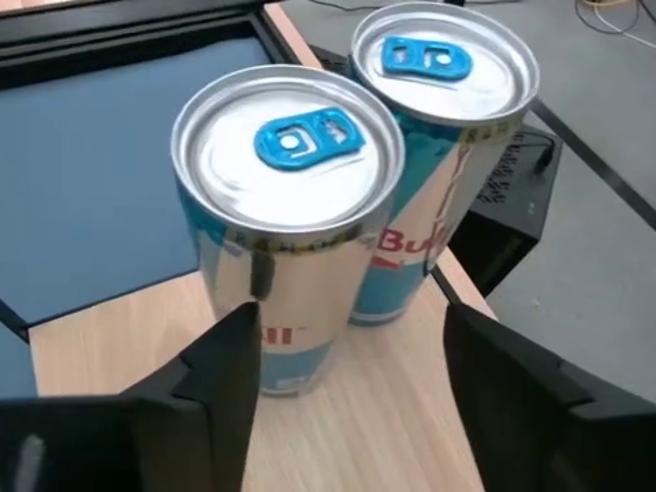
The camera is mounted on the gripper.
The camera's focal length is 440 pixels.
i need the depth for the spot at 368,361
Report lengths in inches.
around 8.3 in

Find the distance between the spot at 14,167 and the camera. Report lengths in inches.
around 11.9 in

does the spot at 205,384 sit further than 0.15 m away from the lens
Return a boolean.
false

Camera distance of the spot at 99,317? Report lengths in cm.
around 21.0 cm

